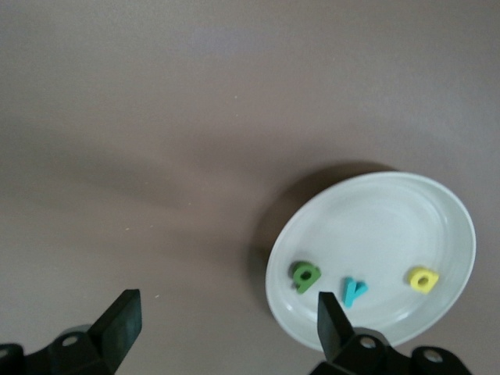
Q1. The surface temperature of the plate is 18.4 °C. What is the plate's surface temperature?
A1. 18.4 °C

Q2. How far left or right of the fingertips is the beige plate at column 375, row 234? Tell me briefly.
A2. Just about 13.0 cm right.

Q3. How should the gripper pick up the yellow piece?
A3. Close the fingers gently around its sides and lift it straight up.

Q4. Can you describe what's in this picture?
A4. A white plate holding small green, blue and yellow letter-shaped pieces sits on a plain greyish-brown surface, with two black gripper fingers at the bottom edge.

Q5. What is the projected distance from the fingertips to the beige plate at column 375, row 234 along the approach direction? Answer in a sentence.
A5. I'd say 12.4 cm.

